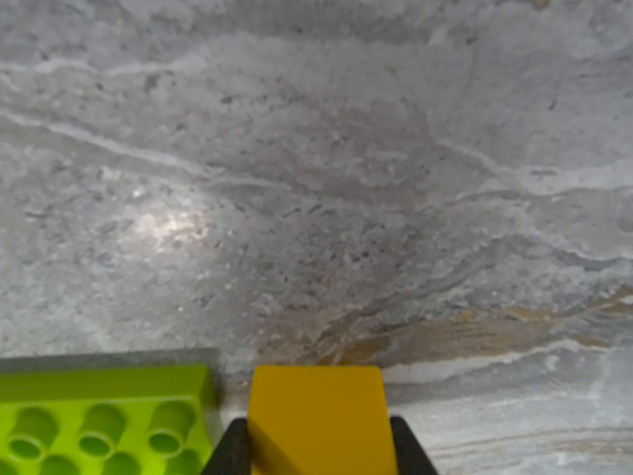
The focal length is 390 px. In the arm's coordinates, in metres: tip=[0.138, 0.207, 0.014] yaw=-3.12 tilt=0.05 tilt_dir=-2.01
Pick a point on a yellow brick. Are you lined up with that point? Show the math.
Yellow brick: pixel (318, 403)
Going straight down, the gripper lands at: (324, 442)
Error right in the image ≈ -0.001 m
Error up in the image ≈ 0.014 m
Image right, in the arm's axes = (cos(yaw), sin(yaw)) = (cos(-3.12), sin(-3.12)) = (-1.000, -0.022)
Image up, in the arm's axes = (-sin(yaw), cos(yaw)) = (0.022, -1.000)
Move = error right * image right + error up * image up = -0.001 * (-1.000, -0.022) + 0.014 * (0.022, -1.000) = (0.001, -0.014) m
Target = tip + move = (0.138, 0.207) + (0.001, -0.014) = (0.139, 0.193) m
Length of the move = sqrt(0.001^2 + (-0.014)^2) = 0.014 m
Lined up (within 0.02 m)? 0.014 < 0.02, so yes
